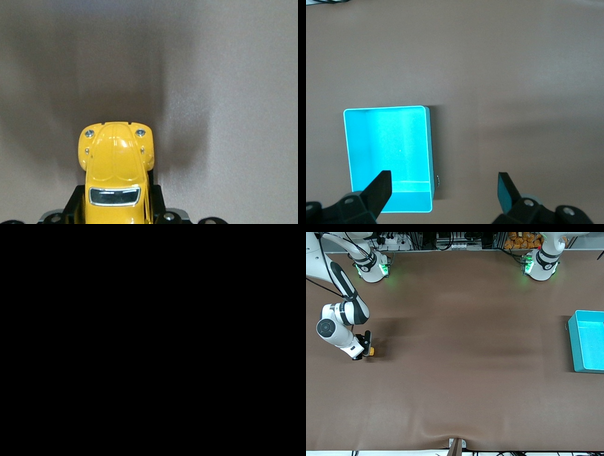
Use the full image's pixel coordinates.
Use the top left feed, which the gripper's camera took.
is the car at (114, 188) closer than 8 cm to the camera no
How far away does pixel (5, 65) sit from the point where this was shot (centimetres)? 14.3 cm
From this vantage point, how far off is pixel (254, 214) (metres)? 0.163 m
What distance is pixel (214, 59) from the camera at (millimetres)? 144 mm
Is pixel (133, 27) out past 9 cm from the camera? yes
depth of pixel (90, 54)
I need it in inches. 5.6 in
